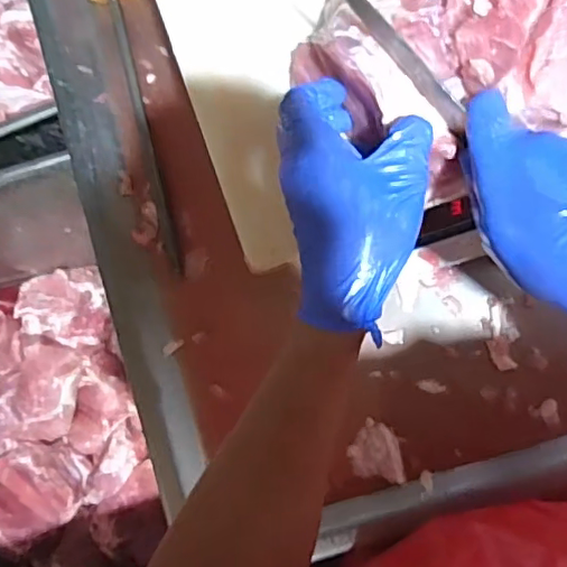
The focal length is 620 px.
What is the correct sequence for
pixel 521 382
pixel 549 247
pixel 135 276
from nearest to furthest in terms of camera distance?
pixel 549 247, pixel 521 382, pixel 135 276

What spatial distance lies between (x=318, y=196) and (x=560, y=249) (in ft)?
0.424

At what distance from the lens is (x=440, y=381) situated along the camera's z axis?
57.8 centimetres

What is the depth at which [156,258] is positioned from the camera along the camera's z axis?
644 mm

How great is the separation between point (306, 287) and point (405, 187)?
0.248 feet

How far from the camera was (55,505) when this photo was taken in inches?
48.12

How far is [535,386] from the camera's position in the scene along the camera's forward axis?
22.07 inches

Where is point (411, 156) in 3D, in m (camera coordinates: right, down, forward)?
(0.069, -0.068, 0.333)

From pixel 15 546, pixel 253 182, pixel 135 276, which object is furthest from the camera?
pixel 15 546

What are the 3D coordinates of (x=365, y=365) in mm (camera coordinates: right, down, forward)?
(80, 79, 591)

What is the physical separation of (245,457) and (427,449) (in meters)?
0.290

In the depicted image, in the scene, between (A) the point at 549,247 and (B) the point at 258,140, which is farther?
(B) the point at 258,140

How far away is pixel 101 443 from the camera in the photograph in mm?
1255

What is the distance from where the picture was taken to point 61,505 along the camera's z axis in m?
1.225

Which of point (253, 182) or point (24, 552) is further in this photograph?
point (24, 552)

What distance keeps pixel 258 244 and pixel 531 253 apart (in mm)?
192

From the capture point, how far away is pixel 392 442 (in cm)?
57.6

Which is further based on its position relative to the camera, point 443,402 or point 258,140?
point 443,402

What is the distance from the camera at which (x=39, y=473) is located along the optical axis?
1224 millimetres

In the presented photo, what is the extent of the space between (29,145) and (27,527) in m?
0.719

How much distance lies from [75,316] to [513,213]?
112.3cm

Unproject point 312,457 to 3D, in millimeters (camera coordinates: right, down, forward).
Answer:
(17, 98, 348)

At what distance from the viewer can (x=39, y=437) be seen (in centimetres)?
123.2
